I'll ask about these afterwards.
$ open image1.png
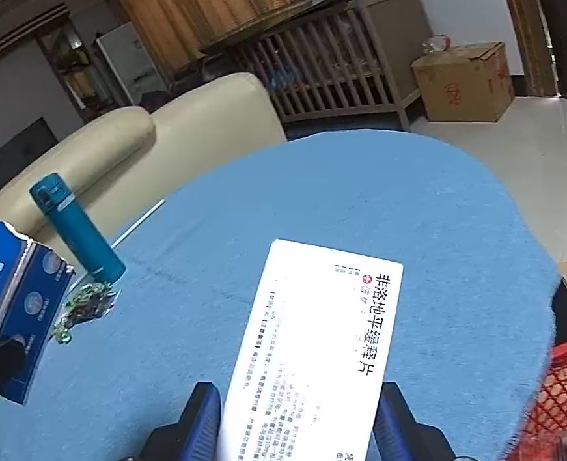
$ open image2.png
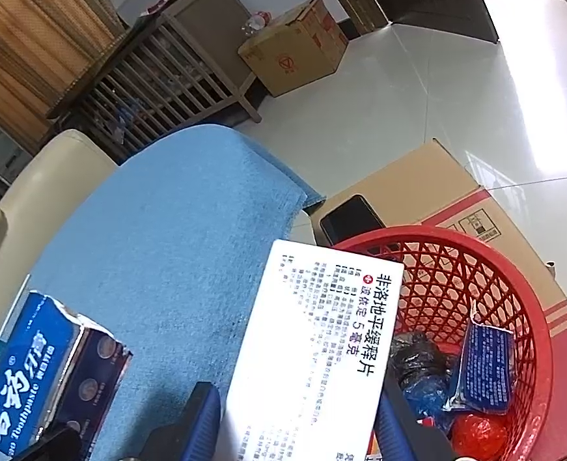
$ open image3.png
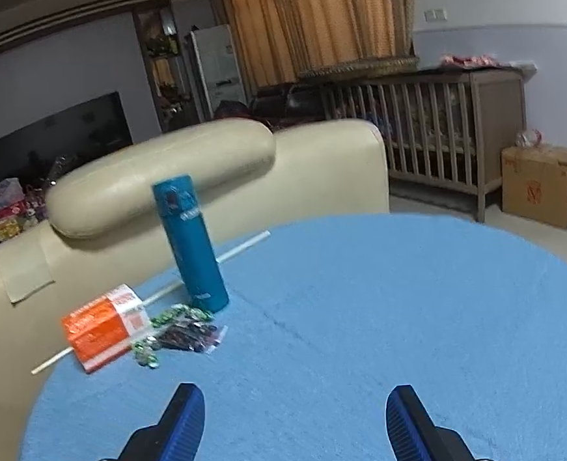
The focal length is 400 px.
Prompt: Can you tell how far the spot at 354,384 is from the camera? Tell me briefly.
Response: The depth is 0.42 metres.

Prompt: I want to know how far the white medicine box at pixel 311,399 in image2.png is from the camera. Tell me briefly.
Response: 0.10 metres from the camera.

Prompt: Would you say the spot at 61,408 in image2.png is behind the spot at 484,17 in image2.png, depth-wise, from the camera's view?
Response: No.

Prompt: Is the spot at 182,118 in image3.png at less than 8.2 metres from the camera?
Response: Yes.

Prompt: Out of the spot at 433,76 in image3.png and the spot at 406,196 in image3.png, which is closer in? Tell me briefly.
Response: The spot at 433,76 in image3.png is in front.

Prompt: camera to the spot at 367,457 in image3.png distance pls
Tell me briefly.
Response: The spot at 367,457 in image3.png sits about 0.32 metres away.

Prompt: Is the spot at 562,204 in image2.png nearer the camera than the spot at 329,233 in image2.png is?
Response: No.

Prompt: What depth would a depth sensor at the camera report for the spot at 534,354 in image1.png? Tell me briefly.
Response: 0.25 metres from the camera.

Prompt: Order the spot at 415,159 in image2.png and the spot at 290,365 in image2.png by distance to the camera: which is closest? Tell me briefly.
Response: It looks like the spot at 290,365 in image2.png is nearer.

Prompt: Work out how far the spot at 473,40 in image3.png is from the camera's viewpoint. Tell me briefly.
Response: Estimated at 2.27 metres.

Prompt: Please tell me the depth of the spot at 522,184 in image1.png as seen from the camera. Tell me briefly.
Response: The camera is 1.41 metres from the spot at 522,184 in image1.png.

